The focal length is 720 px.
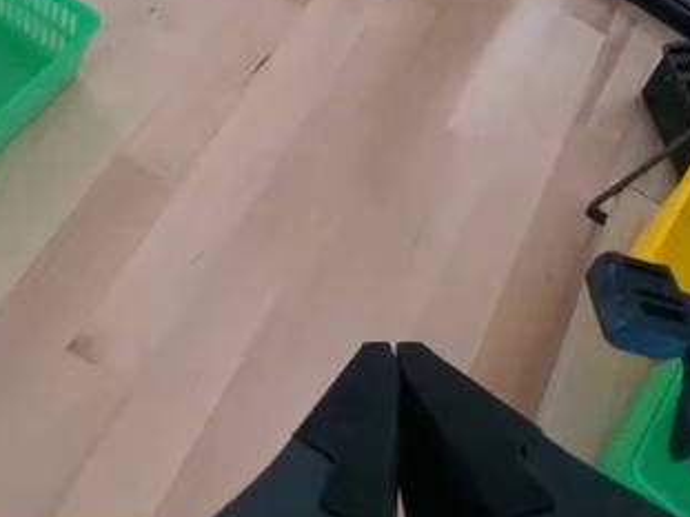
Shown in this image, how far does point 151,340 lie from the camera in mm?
445

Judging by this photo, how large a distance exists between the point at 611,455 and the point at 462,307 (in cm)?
14.1

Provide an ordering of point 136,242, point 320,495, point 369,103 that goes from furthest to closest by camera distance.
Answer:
point 369,103 → point 136,242 → point 320,495

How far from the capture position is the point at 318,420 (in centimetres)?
7.7

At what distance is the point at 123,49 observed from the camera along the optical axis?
0.515m

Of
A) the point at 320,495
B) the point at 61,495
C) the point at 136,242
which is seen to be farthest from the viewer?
the point at 136,242

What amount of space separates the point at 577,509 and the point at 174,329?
0.414 meters

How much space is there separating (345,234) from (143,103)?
6.76 inches

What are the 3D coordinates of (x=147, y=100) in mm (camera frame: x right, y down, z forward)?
(-142, -113, 506)

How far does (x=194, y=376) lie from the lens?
0.446 meters

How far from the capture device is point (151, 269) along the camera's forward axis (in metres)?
0.462

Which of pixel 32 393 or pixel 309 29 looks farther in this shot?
pixel 309 29

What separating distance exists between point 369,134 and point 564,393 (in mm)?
237

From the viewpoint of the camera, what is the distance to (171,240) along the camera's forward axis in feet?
1.553

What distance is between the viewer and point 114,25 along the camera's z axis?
521mm

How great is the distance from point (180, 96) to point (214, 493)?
0.277 meters

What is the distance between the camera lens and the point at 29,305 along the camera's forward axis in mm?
431

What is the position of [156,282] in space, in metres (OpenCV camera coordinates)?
(-0.123, 0.016, 0.460)

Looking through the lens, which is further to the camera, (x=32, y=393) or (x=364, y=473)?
(x=32, y=393)

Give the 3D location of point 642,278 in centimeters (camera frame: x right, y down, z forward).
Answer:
(14.1, 1.0, 34.3)

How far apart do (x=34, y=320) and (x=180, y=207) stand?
4.72 inches

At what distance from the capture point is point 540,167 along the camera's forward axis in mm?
590
